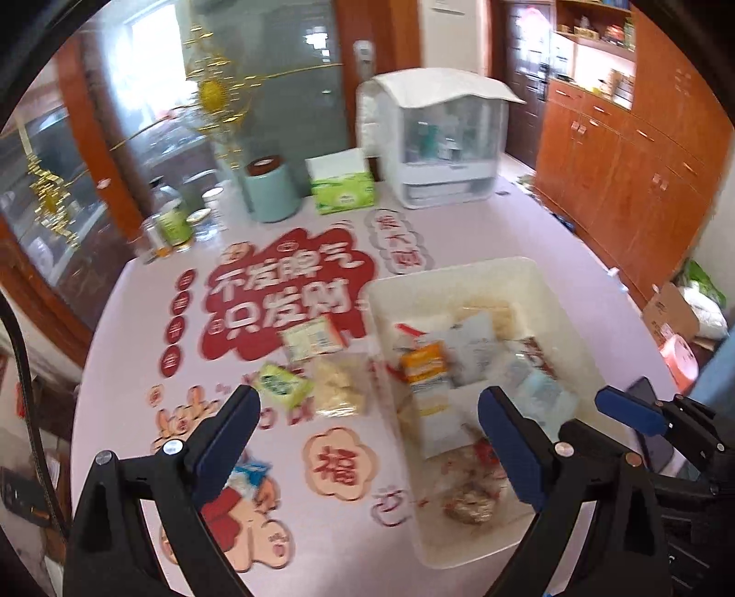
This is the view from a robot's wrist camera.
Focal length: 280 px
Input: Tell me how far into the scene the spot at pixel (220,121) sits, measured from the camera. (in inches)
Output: The spot at pixel (220,121) sits about 18.3 in away.
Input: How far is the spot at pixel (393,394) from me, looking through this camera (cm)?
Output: Maybe 31.8 cm.
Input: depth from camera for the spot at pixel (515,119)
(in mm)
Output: Approximately 2147 mm.
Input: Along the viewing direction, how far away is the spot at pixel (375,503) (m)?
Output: It's 0.255 m away.
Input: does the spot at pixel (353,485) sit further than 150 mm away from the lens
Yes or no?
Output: Yes
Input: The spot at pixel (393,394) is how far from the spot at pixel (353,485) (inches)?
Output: 4.6 in
